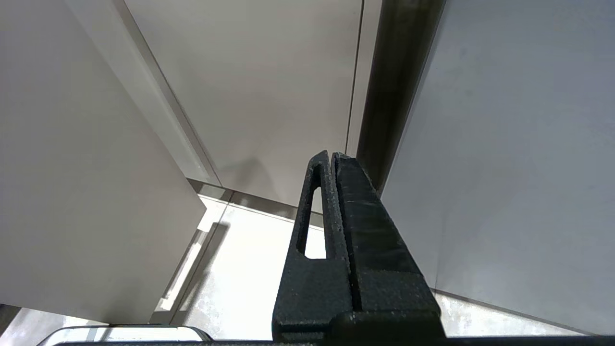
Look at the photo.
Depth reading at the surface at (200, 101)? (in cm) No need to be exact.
53 cm

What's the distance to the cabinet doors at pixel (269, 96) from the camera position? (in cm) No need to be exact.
47 cm

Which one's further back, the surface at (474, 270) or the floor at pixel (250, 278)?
the floor at pixel (250, 278)

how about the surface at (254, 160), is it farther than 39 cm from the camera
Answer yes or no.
yes

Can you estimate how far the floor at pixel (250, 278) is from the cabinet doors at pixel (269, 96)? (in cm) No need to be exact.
52 cm

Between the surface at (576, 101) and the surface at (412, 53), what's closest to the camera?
the surface at (576, 101)

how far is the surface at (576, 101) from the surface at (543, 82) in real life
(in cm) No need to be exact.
3 cm

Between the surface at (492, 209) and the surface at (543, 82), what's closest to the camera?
the surface at (543, 82)

